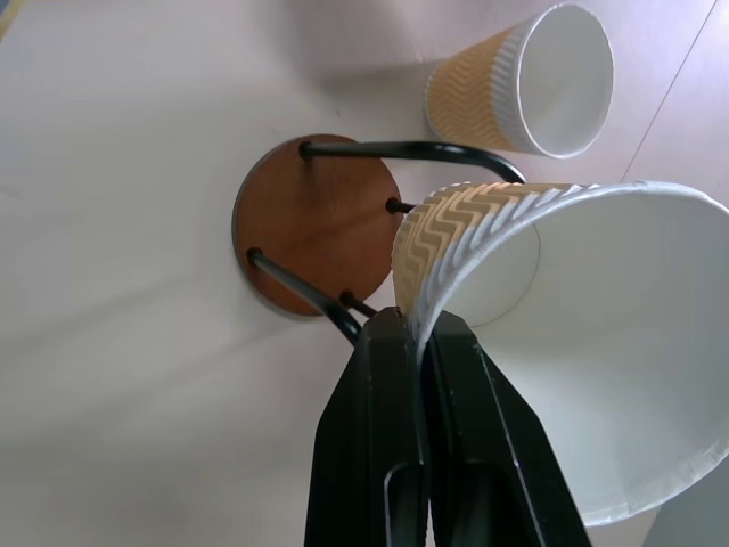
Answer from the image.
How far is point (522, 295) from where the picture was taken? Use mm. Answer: 146 millimetres
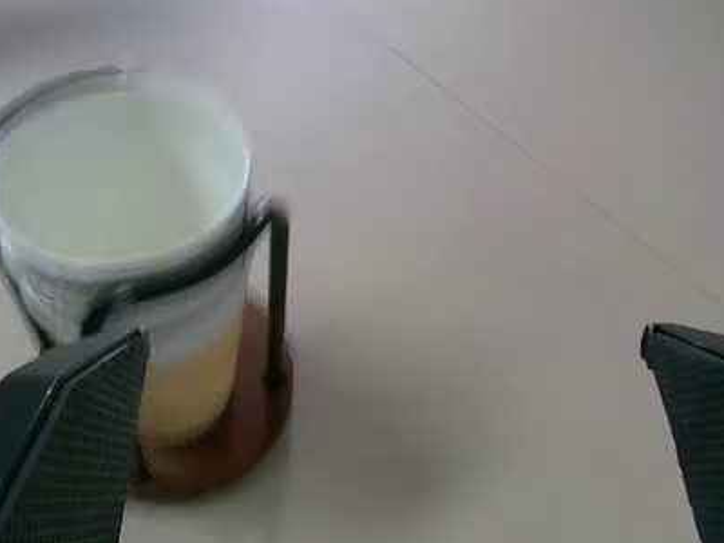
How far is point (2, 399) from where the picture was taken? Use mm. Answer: 71 millimetres
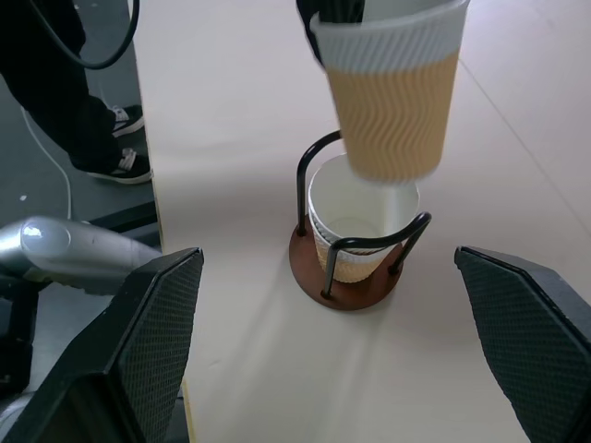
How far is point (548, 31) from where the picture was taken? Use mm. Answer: 466 millimetres
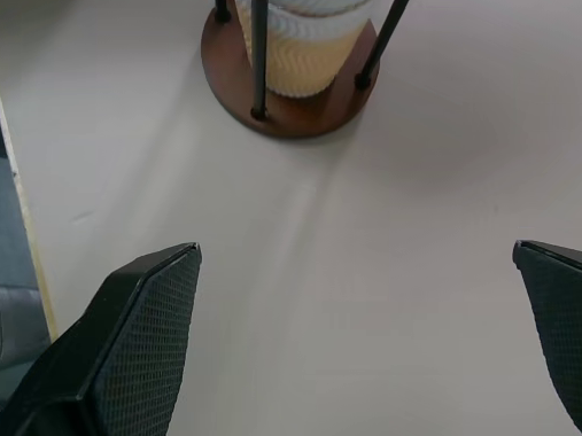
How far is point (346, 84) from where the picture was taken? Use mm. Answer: 255 millimetres
